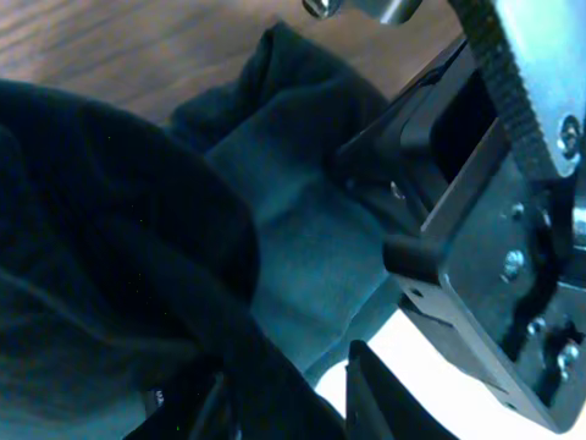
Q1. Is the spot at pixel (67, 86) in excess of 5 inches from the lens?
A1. Yes

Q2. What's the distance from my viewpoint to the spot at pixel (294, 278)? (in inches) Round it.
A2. About 7 inches

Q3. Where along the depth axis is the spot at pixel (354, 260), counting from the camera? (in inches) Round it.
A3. About 7 inches

